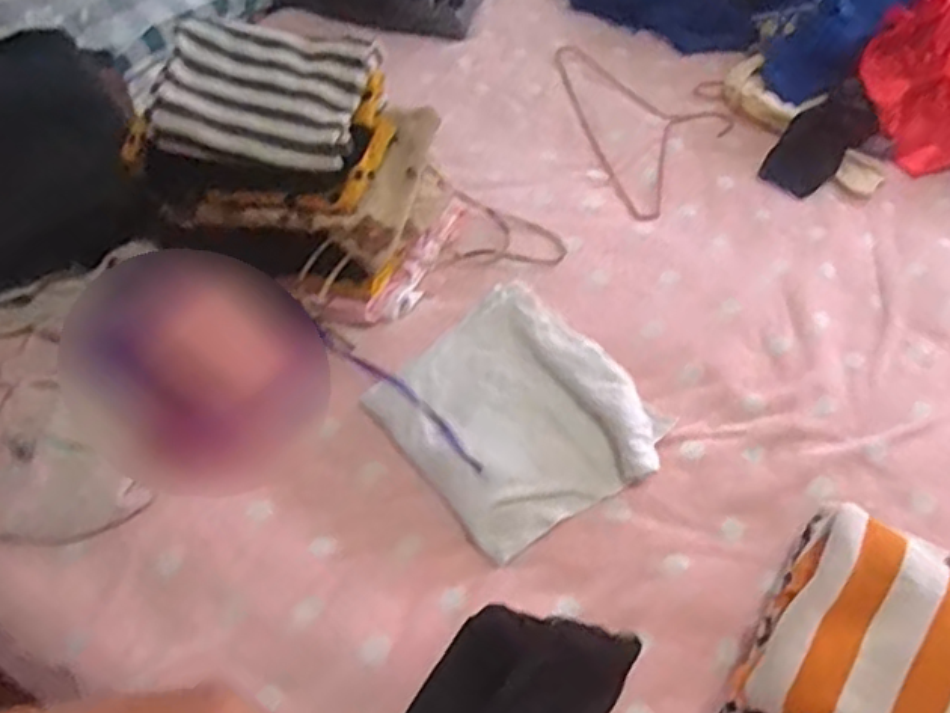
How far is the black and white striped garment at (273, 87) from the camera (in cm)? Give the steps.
Opposite edges: (147, 82), (356, 118)
Physical size ≈ 20.1 cm
Apparent size = √((356 − 147)² + (118 − 82)²) = 212 px
Focal length ≈ 840 px
Distance = focal length × physical size ÷ apparent size = 840 × 20.1 ÷ 212 = 79.6 cm
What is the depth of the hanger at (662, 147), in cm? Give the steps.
Opposite edges: (560, 46), (657, 219)
Physical size ≈ 26.6 cm
Apparent size = √((657 − 560)² + (219 − 46)²) = 198 px
Distance = focal length × physical size ÷ apparent size = 840 × 26.6 ÷ 198 = 112.8 cm
